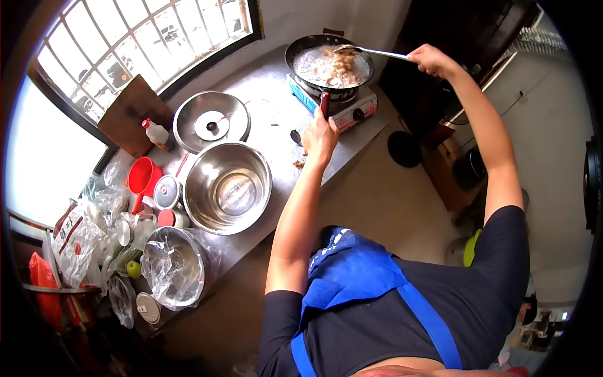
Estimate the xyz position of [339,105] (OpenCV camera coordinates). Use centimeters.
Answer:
(16.1, -34.9, 79.3)

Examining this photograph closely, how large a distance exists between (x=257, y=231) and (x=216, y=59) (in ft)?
2.856

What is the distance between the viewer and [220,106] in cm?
77.9

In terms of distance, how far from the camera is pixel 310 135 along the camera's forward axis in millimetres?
475

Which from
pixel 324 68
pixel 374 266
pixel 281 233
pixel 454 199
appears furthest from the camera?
pixel 454 199

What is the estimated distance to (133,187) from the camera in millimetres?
656

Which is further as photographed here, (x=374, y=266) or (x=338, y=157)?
(x=338, y=157)

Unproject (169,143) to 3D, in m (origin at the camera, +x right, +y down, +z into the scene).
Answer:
(-0.667, -0.207, 0.782)

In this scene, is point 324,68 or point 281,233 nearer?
point 281,233

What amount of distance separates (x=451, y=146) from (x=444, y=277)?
1.718 metres

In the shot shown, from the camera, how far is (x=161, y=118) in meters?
0.712

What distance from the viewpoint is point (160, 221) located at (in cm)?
57.4

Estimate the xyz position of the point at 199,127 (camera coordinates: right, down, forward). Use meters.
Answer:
(-0.472, -0.262, 0.766)

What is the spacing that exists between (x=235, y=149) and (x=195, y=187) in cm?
20.4

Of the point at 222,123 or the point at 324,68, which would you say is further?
the point at 222,123

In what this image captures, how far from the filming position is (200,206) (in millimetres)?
653

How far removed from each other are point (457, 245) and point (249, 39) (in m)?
2.160

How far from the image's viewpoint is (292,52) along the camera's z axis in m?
0.679

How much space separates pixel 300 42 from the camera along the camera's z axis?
0.676 m

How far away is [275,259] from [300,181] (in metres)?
0.183

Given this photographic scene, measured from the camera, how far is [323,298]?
10.63 inches

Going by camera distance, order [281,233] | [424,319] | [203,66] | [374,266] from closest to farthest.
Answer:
[424,319]
[374,266]
[281,233]
[203,66]

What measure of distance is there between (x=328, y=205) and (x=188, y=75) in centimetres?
142.5
